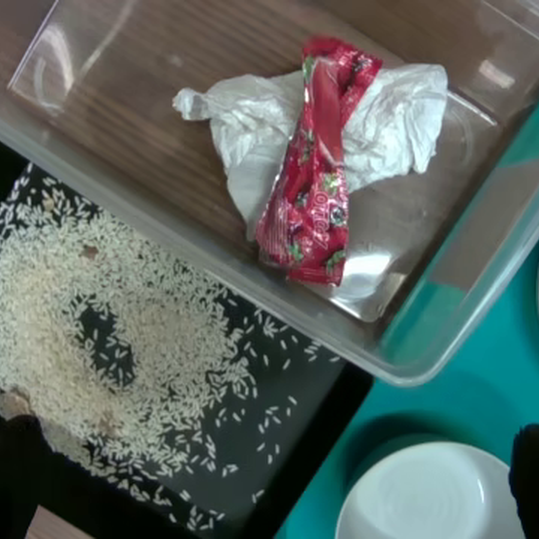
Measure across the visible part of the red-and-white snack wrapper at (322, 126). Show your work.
Physical size ≈ 13.2 cm
Opposite edges: (295, 278), (338, 41)
Size in pixels = √((338 - 295)² + (278 - 41)²) = 241 px
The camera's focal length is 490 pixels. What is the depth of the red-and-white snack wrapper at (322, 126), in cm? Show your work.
Depth = focal length × physical size / size in pixels = 490 × 13.2 / 241 = 26.8 cm
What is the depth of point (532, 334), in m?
0.322
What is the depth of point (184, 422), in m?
0.323
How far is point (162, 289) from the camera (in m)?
0.319
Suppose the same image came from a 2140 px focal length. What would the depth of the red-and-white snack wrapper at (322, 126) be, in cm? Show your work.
Depth = focal length × physical size / size in pixels = 2140 × 13.2 / 241 = 117.2 cm
